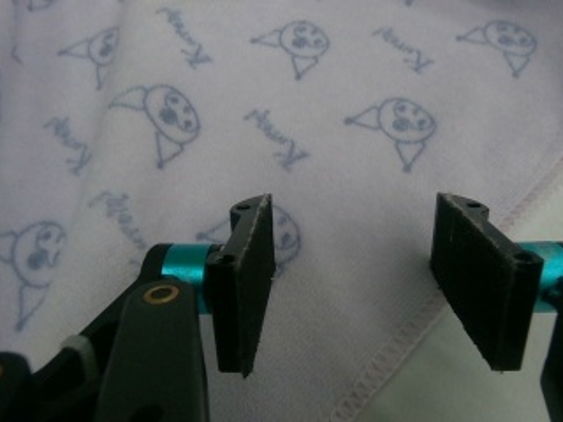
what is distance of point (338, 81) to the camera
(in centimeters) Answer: 12.9 cm
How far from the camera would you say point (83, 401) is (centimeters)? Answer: 5.5 cm
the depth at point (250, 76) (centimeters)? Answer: 13.2 cm
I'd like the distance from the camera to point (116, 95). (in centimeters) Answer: 12.3 cm
